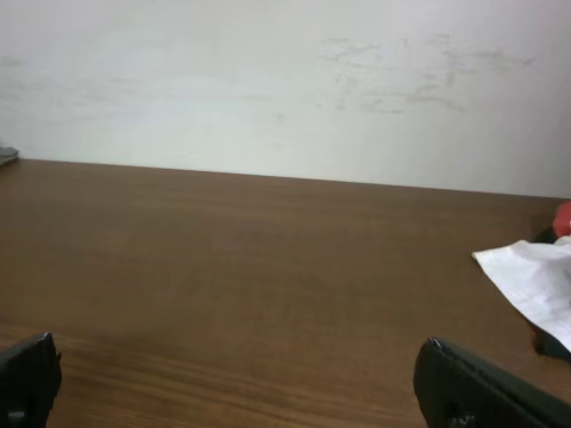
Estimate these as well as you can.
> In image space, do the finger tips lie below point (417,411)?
no
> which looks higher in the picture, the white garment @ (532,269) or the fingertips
the white garment @ (532,269)
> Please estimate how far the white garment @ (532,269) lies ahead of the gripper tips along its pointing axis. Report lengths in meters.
0.260 meters
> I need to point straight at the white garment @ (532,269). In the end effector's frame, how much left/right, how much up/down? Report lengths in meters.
right by 0.299 meters, down by 0.143 meters
